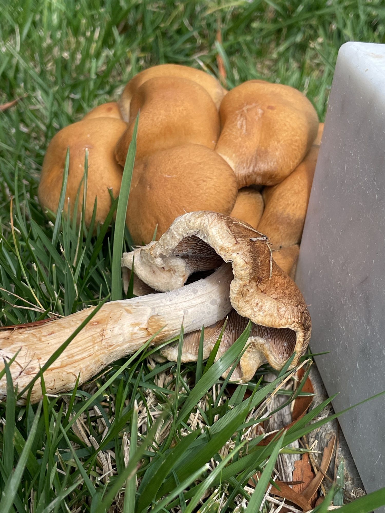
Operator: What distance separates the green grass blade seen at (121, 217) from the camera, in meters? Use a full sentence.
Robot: The z-distance from the camera to the green grass blade seen at (121, 217) is 0.415 m.
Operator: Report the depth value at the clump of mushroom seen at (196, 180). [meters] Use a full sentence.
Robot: The range from the camera to the clump of mushroom seen at (196, 180) is 0.420 m.
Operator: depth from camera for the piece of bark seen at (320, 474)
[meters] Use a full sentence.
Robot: Seen from the camera, the piece of bark seen at (320, 474) lies at a depth of 0.404 m.
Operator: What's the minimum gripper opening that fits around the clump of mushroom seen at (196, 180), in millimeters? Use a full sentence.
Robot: The real-world width of the clump of mushroom seen at (196, 180) is close to 197 mm.
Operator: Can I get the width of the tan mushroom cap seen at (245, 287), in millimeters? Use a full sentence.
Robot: The real-world width of the tan mushroom cap seen at (245, 287) is close to 99 mm.
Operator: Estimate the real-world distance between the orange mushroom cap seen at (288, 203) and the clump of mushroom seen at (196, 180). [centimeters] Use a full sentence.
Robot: The actual distance between the orange mushroom cap seen at (288, 203) and the clump of mushroom seen at (196, 180) is close to 6.4 cm.
